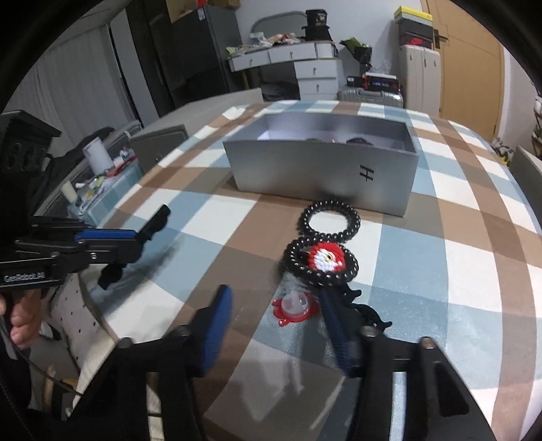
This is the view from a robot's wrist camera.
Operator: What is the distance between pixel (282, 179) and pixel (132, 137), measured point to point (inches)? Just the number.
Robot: 28.6
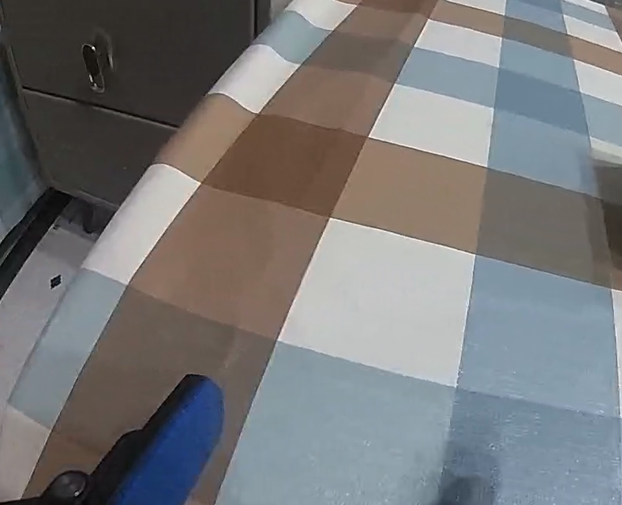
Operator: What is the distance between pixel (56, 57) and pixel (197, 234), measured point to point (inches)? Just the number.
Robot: 17.0
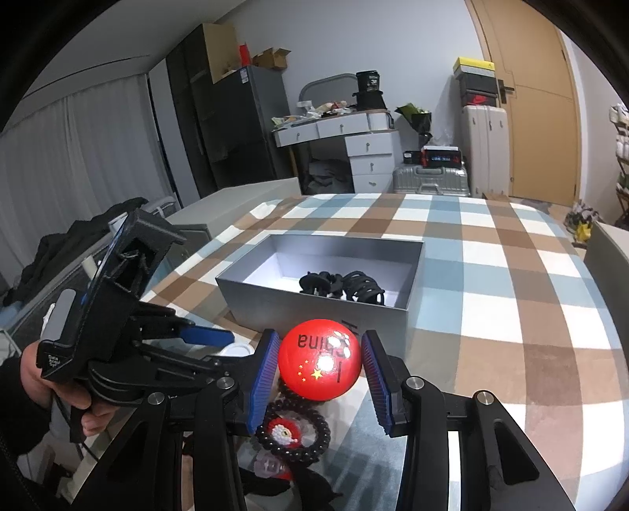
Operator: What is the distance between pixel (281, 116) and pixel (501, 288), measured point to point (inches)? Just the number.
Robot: 91.3
